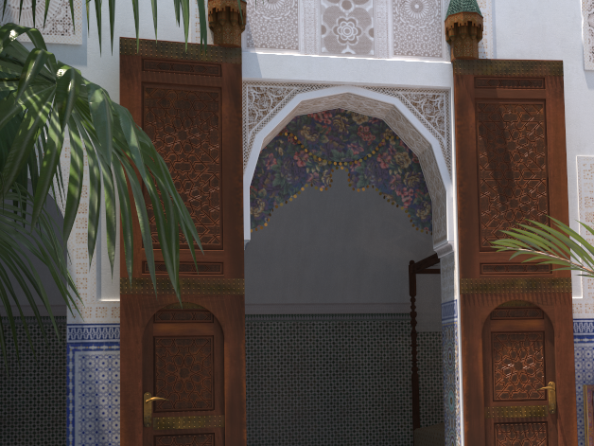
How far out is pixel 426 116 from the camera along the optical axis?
4321 millimetres

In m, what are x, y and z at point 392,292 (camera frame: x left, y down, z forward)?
(-0.80, 0.58, 6.96)

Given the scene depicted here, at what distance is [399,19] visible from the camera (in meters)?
4.38

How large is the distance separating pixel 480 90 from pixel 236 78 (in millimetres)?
1233

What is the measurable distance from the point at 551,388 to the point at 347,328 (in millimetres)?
2993

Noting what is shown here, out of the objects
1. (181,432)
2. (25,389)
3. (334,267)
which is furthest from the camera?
(334,267)

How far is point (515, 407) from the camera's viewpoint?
13.2 feet

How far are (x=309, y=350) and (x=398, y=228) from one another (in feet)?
4.24

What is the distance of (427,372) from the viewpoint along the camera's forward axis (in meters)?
6.88

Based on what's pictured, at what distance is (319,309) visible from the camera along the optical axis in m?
6.86

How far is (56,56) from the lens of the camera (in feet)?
13.5

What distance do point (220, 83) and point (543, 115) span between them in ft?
5.39

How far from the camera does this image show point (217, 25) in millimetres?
4170

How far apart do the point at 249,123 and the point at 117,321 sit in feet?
3.80

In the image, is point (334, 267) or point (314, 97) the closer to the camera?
point (314, 97)

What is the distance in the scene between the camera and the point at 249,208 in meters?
4.12

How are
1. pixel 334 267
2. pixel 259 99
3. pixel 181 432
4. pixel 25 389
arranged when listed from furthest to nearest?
pixel 334 267 > pixel 25 389 > pixel 259 99 > pixel 181 432

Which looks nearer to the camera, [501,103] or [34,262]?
[501,103]

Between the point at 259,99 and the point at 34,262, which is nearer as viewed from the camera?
the point at 259,99

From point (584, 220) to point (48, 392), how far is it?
4.28 metres

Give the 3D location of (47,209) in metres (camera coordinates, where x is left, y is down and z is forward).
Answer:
(1.96, -0.09, 6.73)

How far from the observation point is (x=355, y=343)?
22.5ft

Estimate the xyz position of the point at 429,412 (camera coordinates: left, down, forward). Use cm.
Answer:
(-112, 159, 682)
